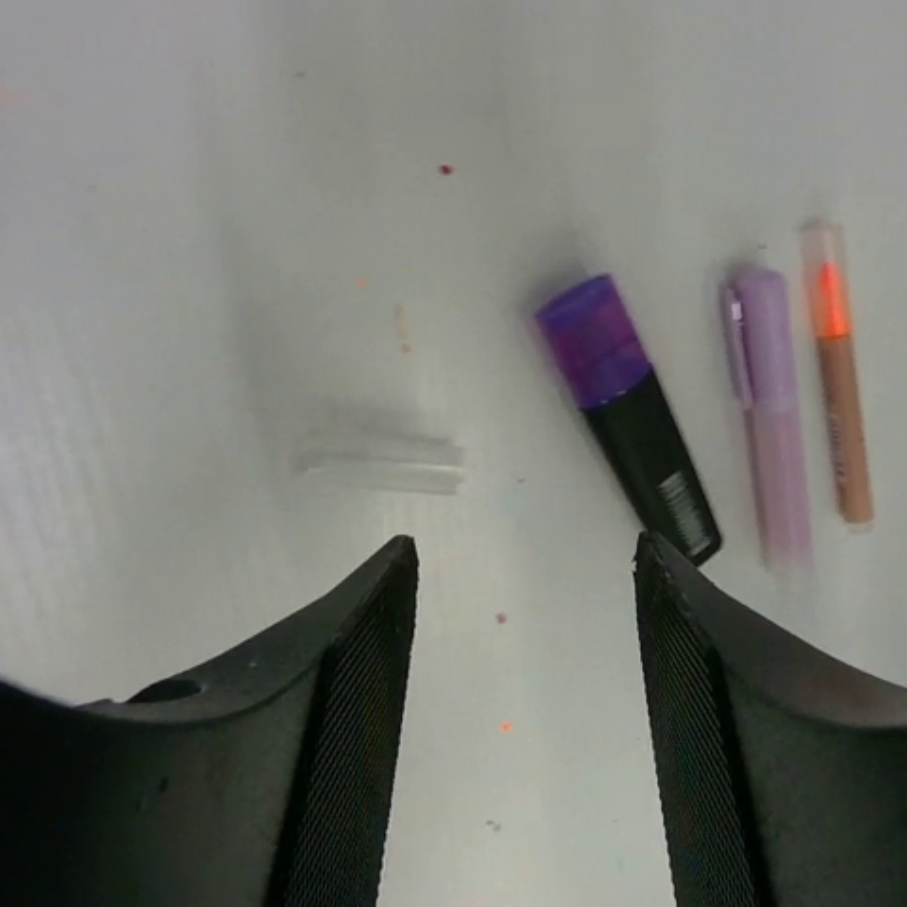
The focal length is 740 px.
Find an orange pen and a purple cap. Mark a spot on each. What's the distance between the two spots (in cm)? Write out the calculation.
Orange pen: pixel (819, 237), depth ≈ 25.8 cm
Purple cap: pixel (588, 331), depth ≈ 21.7 cm
Gap in the image plane ≈ 9.3 cm
Depth gap = 25.8 - 21.7 = 4.1 cm
Total distance = √(gap in the image plane² + depth gap²) = √(9.3² + 4.1²) = 10.2 cm
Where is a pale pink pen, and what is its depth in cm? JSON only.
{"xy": [756, 312], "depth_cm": 23.5}
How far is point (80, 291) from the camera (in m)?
0.175
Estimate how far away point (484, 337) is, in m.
0.218
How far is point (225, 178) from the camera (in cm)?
18.2
